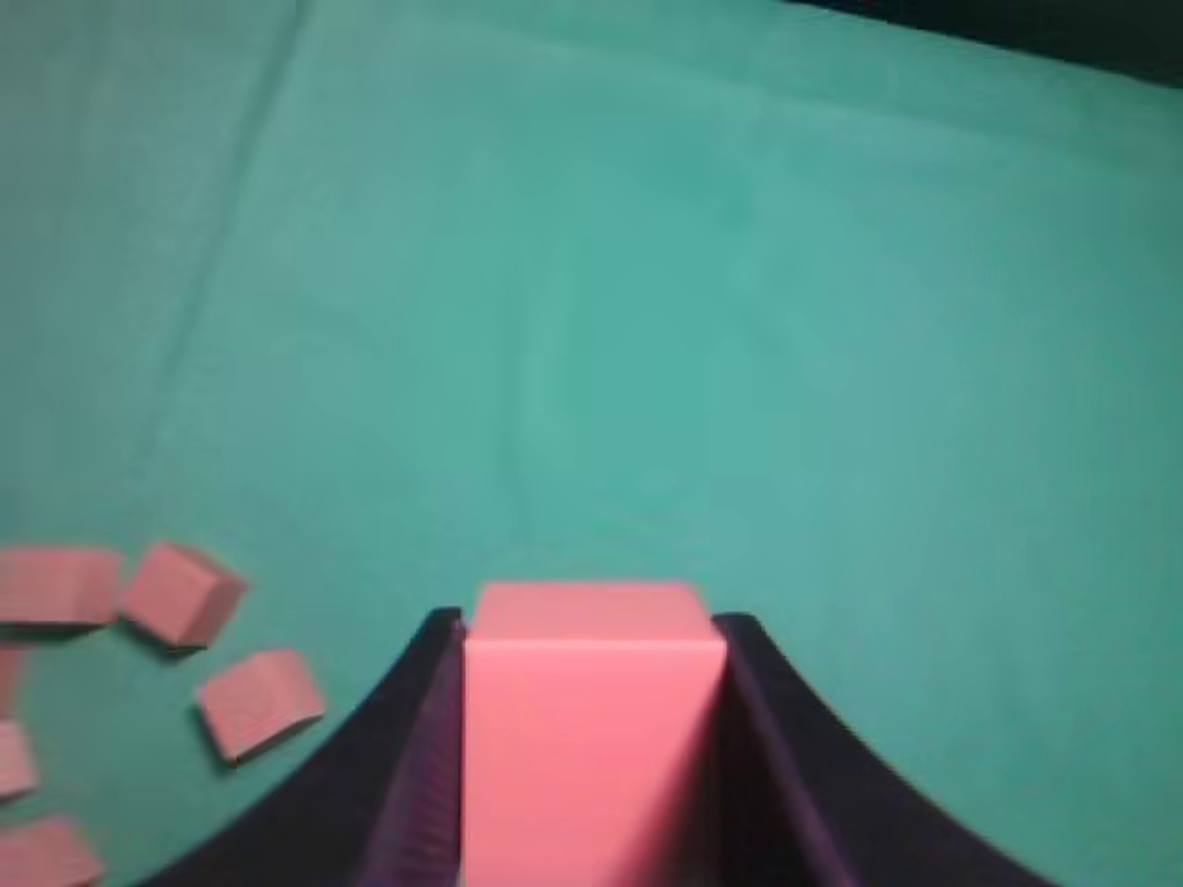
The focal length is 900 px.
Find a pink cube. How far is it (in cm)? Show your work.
Pixel: (594, 679)
Edge pixels: (464, 734), (708, 734)
Size in pixels = 708 − 464 = 244 px
Actual size ≈ 2.8 cm
Distance from the camera = focal length × actual size ÷ size in pixels = 900 × 2.8 ÷ 244 = 10.3 cm
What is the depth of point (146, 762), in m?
0.36
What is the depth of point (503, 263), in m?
0.40
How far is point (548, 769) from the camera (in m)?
0.10
